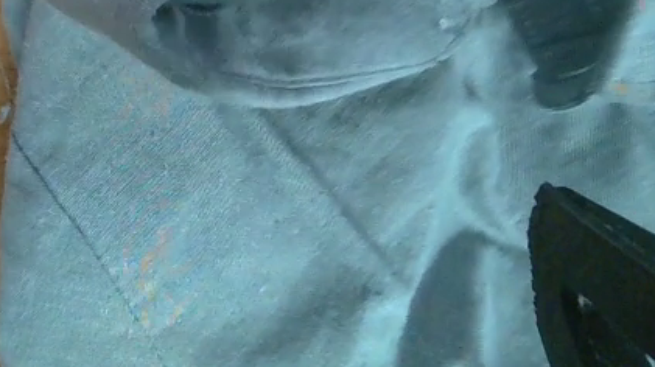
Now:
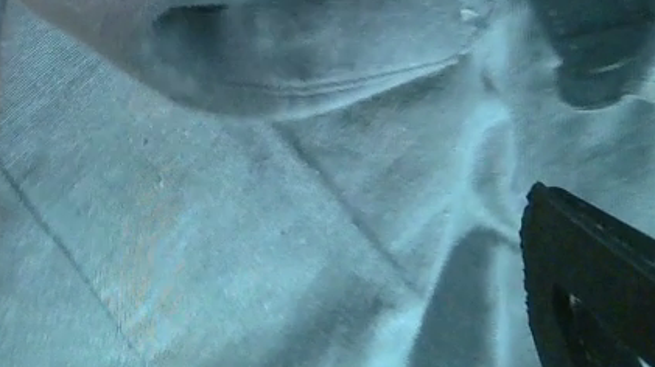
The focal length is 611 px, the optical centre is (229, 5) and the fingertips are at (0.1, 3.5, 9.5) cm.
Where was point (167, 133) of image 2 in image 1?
[172, 126]
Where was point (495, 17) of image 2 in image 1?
[473, 27]
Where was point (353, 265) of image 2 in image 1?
[343, 254]
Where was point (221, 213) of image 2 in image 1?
[220, 201]
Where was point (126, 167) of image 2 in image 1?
[134, 155]
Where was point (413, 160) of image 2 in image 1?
[398, 159]
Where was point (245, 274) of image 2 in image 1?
[242, 259]
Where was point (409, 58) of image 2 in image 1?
[389, 60]
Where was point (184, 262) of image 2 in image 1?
[186, 245]
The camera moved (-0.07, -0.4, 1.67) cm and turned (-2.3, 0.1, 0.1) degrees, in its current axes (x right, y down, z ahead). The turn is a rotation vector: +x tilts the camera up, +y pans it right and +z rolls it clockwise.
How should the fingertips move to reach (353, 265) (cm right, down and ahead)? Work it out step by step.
Same point in image 1: (343, 254)
Lens distortion: small
With the camera's turn undone = (343, 254) rotated by (2.3, -0.1, -0.1) degrees = (341, 226)
Shift in y = 226 - 265 = -39 px
Pixels from centre = 226 - 5 = 221 px
Depth = (focal length * move down - pixels from centre * move ahead) / shift = (611 * (-0.4) - 221 * 1.67) / (-39) = (-244.4 - 369.07) / (-39) = -613.47 / (-39) = 15.7 cm
Right of the camera = (x - centre x) * depth / focal length = (353 - 229) * 15.7 / 611 = 3.2 cm
Down from the camera = (y - centre y) * depth / focal length = (265 - 5) * 15.7 / 611 = 6.7 cm
Offset = (right, down, depth) - fingertips = (3.2, 6.7, 15.7) - (0.1, 3.5, 9.5) = (3.1, 3.2, 6.2) cm
Would closing now pinch that exact spot? no
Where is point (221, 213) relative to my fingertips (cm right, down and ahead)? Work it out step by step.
Same point in image 1: (220, 201)
Lens distortion: small
With the camera's turn undone = (220, 201) rotated by (2.3, -0.1, -0.1) degrees = (219, 174)
Shift in y = 174 - 213 = -39 px
Pixels from centre = 174 - 5 = 169 px
Depth = (focal length * move down - pixels from centre * move ahead) / shift = (611 * (-0.4) - 169 * 1.67) / (-39) = (-244.4 - 282.23) / (-39) = -526.63 / (-39) = 13.5 cm
Right of the camera = (x - centre x) * depth / focal length = (221 - 229) * 13.5 / 611 = -0.2 cm
Down from the camera = (y - centre y) * depth / focal length = (213 - 5) * 13.5 / 611 = 4.6 cm
Offset = (right, down, depth) - fingertips = (-0.2, 4.6, 13.5) - (0.1, 3.5, 9.5) = (-0.3, 1.1, 4.0) cm
Would closing now pinch that exact spot? no
